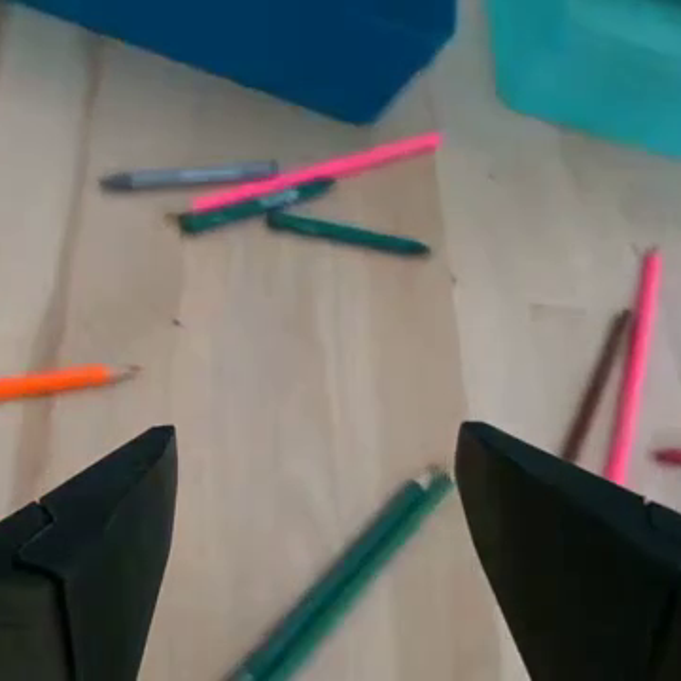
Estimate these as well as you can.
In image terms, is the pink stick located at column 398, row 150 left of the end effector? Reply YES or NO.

NO

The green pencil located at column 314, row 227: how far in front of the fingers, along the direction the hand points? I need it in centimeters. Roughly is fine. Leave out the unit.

21

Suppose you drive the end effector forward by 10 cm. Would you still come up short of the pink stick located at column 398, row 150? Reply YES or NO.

YES

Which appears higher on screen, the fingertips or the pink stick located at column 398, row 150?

the pink stick located at column 398, row 150

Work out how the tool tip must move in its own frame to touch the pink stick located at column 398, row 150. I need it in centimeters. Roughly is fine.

7 to the right, 4 up and 26 forward

